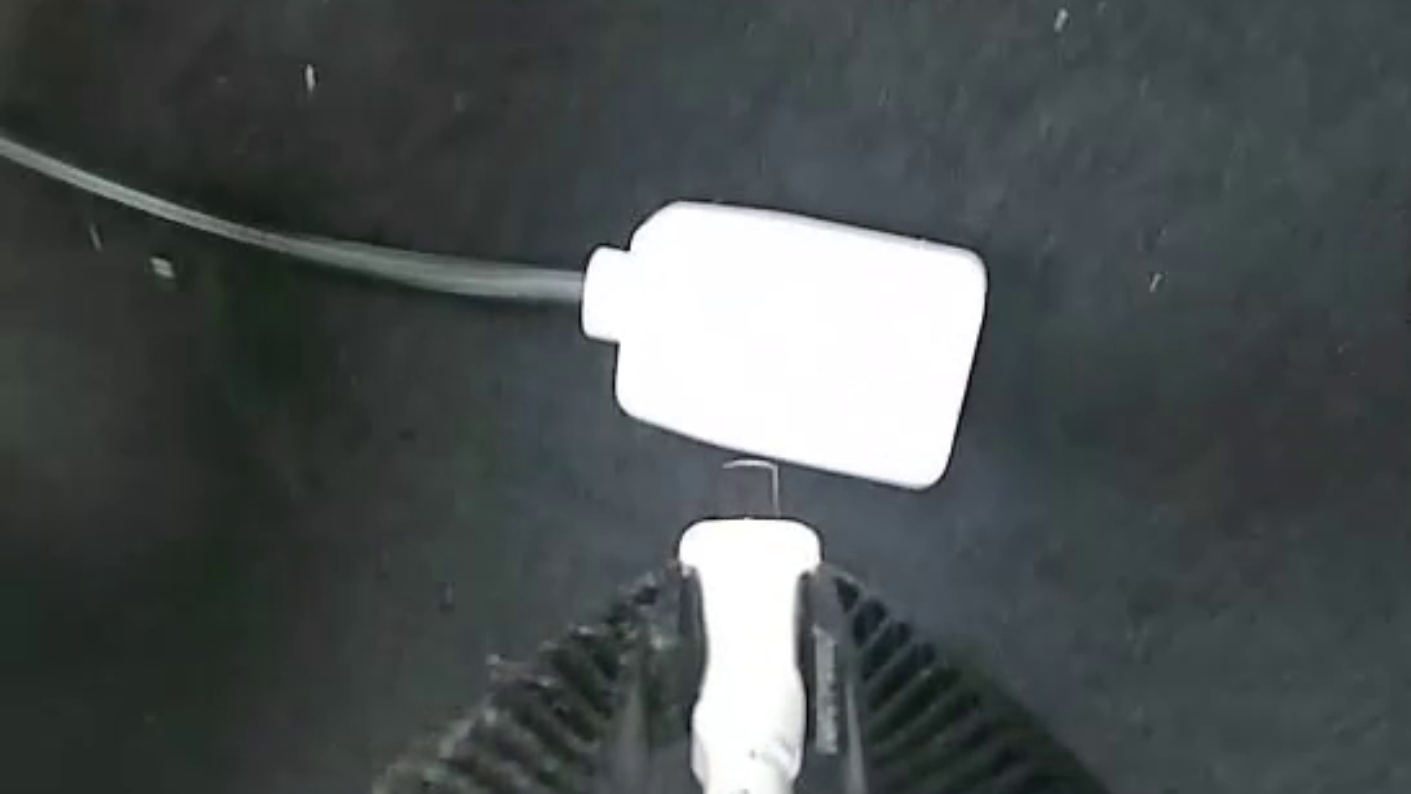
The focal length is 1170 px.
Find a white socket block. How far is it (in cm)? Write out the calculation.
Position in the image: (789, 342)
Opposite edges: (584, 296), (968, 375)
Size in the image = √((968 − 584)² + (375 − 296)²) = 392 px
Physical size ≈ 5.5 cm
Distance from the camera = focal length × physical size ÷ size in the image = 1170 × 5.5 ÷ 392 = 16.4 cm
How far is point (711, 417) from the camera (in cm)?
16.4
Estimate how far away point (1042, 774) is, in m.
0.097
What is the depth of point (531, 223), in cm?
17.5
